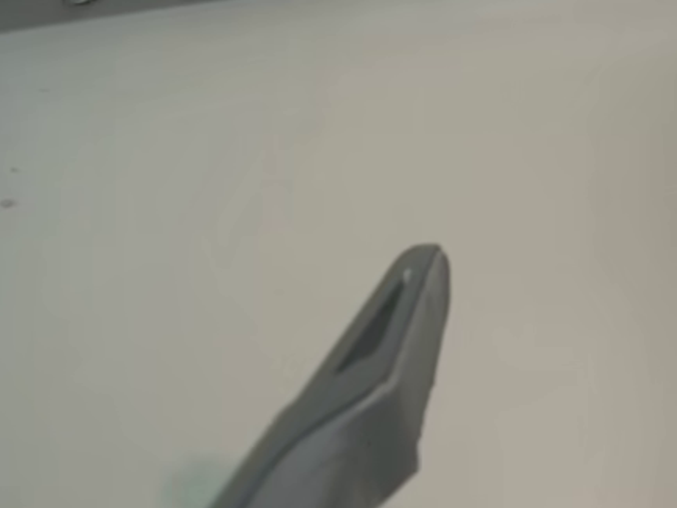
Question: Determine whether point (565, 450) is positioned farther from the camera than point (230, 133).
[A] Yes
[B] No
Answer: B

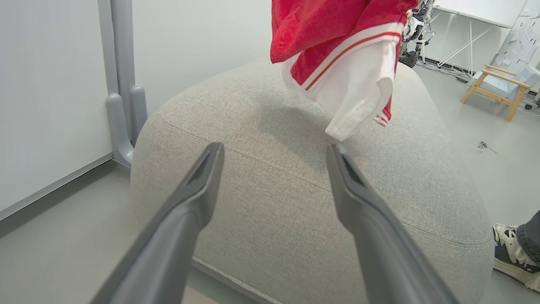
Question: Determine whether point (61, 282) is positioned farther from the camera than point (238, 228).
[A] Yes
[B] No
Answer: A

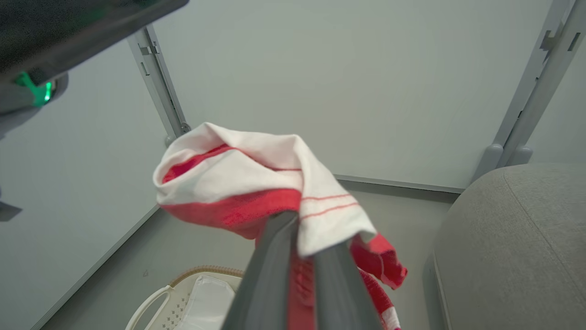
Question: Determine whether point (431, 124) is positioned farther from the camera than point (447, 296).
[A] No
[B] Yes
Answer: B

